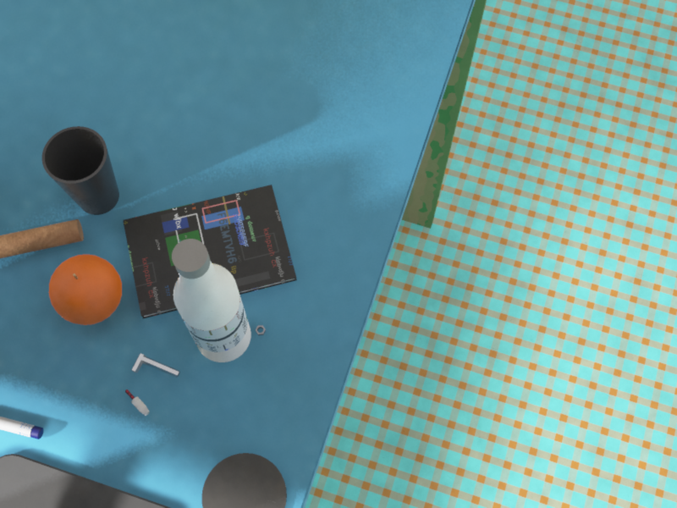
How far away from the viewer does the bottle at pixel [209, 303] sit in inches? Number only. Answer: 31.1
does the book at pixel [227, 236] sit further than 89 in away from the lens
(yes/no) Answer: no
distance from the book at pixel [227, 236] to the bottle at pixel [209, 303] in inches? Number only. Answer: 8.0
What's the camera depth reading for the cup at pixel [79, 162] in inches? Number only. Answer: 38.6
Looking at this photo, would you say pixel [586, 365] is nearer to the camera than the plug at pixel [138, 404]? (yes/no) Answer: no
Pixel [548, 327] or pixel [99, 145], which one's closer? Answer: pixel [99, 145]
